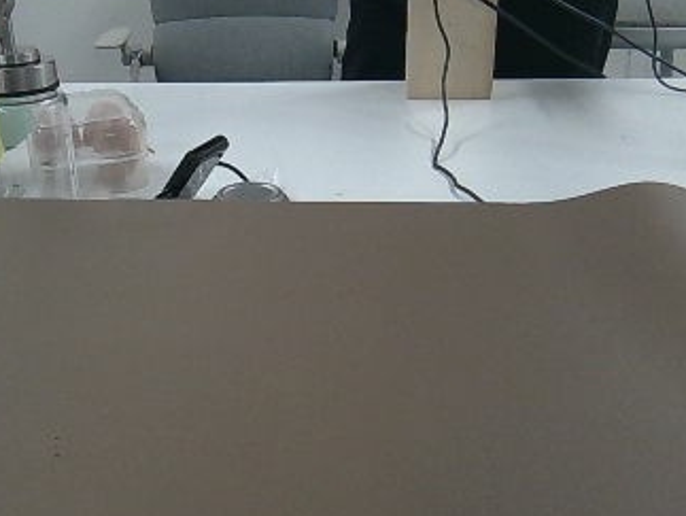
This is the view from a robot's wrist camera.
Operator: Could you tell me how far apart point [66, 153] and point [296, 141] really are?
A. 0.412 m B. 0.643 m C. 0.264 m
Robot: A. 0.412 m
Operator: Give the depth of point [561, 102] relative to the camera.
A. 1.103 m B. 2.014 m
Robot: A. 1.103 m
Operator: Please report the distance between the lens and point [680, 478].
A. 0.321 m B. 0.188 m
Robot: A. 0.321 m
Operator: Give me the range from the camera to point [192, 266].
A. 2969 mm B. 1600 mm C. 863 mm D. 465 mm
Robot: D. 465 mm
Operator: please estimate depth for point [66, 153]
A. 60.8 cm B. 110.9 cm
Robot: A. 60.8 cm
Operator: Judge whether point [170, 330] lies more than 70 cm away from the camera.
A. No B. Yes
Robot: A. No
